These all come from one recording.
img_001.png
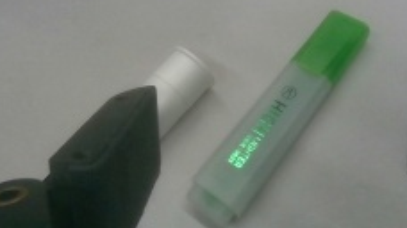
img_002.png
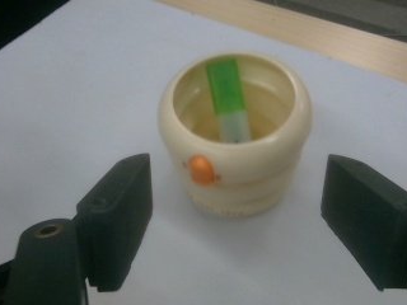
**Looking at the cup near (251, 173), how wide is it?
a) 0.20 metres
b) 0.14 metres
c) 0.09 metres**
c)

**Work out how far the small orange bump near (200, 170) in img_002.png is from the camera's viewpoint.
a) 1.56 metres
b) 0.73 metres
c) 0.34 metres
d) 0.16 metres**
d)

